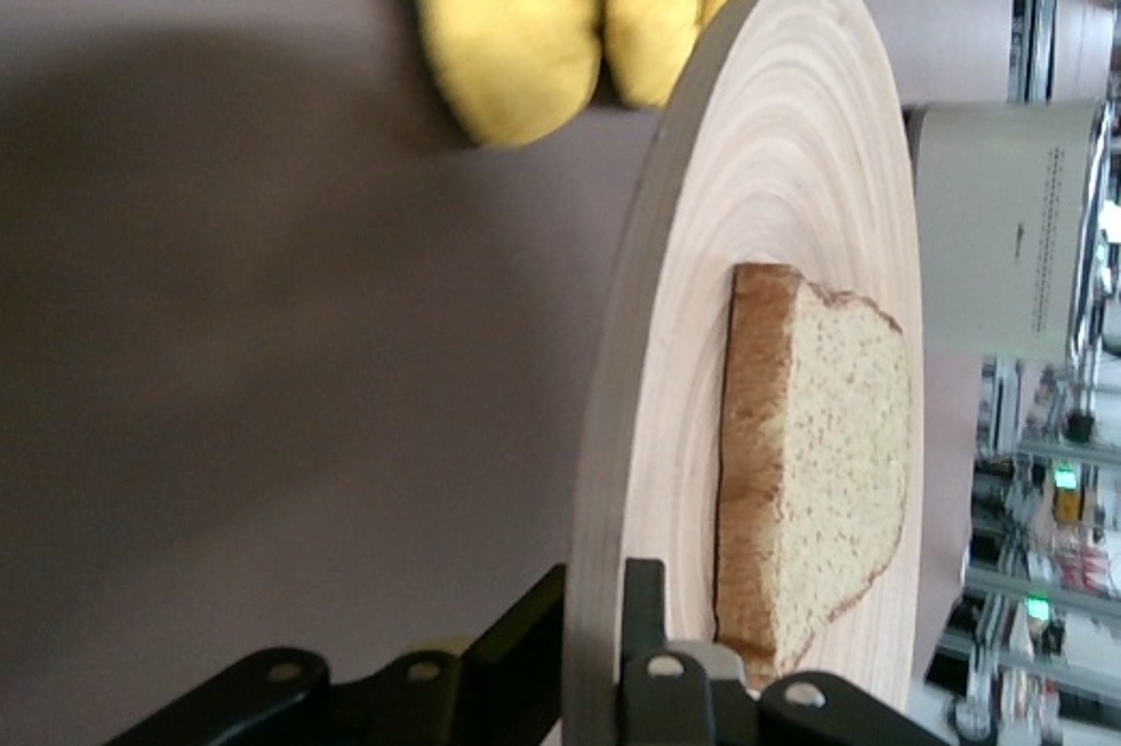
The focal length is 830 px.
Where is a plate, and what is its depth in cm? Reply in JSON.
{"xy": [776, 163], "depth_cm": 22.1}
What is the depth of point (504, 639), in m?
0.12
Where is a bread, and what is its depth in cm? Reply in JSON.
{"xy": [819, 391], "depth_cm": 21.8}
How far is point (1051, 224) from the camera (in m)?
0.78
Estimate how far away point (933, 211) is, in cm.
81.5
